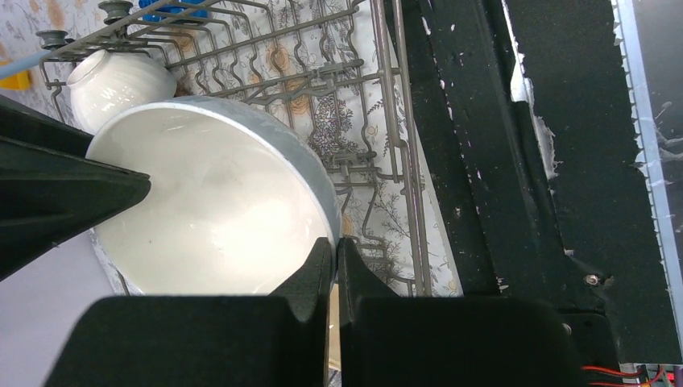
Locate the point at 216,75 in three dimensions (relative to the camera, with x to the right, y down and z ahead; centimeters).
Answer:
(-14.7, -14.1, 39.9)

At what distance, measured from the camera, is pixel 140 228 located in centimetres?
17.8

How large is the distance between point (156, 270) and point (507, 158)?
265mm

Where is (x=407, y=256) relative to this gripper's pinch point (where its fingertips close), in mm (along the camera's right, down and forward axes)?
(69, 43, 211)

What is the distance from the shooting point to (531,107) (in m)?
0.26

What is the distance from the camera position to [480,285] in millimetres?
336

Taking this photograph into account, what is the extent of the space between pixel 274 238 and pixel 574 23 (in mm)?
247

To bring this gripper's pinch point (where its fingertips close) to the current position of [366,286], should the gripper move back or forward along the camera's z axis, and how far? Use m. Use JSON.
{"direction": "back", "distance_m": 0.060}

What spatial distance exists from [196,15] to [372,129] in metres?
0.23

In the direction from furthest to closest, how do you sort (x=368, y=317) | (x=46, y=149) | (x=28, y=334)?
(x=28, y=334) > (x=46, y=149) > (x=368, y=317)

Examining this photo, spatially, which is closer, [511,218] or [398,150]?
[511,218]

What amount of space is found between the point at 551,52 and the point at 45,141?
306mm

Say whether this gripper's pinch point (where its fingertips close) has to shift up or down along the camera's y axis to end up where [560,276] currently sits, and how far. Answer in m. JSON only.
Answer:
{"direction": "down", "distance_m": 0.050}

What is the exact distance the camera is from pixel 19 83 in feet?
1.94

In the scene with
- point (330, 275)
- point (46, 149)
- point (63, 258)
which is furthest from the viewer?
point (63, 258)

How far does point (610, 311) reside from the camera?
0.929 ft

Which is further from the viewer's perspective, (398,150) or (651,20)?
(398,150)

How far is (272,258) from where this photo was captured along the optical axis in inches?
7.69

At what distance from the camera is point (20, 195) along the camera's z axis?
0.12 metres

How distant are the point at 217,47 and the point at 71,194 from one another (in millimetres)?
301

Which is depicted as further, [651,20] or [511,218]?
[511,218]

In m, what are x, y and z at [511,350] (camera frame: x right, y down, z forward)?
(0.015, 0.014, 0.031)

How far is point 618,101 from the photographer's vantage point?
0.781ft

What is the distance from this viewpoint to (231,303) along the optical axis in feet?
0.11

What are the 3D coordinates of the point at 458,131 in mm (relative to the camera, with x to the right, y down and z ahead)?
(99, -57, 296)

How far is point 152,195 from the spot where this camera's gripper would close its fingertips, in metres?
0.10

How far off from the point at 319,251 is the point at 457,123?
0.717 feet
